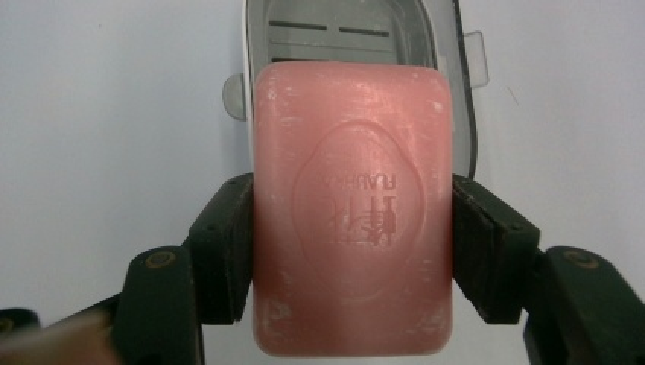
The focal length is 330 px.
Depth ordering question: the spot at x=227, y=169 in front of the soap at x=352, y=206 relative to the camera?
no
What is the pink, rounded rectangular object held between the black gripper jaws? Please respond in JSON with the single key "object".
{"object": "bar of soap"}
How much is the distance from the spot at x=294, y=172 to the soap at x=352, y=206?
~17 millimetres
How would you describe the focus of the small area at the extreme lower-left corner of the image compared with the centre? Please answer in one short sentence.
The lower-left corner is noticeably blurrier than the centre.
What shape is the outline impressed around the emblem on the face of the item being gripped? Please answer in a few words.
A rounded oval outline
